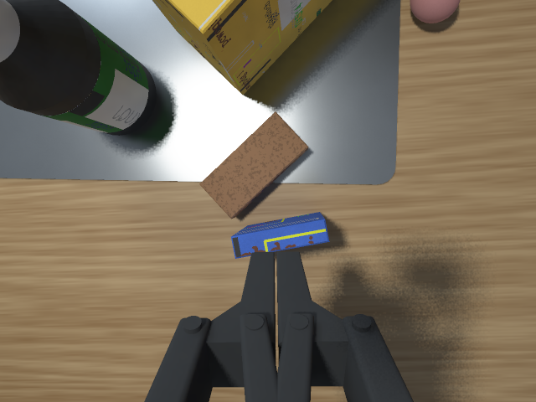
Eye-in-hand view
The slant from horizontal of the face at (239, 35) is 90°.
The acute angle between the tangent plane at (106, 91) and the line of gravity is 0°.
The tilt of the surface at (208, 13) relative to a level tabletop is 0°.
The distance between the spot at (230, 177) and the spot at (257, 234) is 6.4 centimeters.
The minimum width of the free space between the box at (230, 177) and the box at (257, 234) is 1.0 centimeters.
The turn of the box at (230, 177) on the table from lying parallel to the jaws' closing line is 42°.
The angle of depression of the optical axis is 85°.
